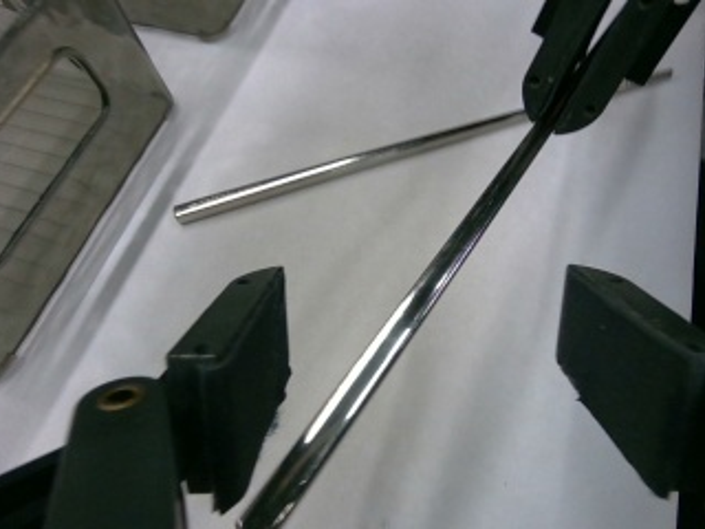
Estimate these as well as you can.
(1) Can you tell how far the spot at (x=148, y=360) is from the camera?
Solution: That's 187 millimetres.
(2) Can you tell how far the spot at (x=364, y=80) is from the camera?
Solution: That's 239 millimetres.
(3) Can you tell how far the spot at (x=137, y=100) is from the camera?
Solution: That's 216 millimetres.
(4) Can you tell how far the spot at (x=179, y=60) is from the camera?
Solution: That's 257 millimetres.
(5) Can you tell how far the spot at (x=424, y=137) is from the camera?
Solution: That's 218 millimetres.
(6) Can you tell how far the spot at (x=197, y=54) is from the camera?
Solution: That's 258 millimetres.
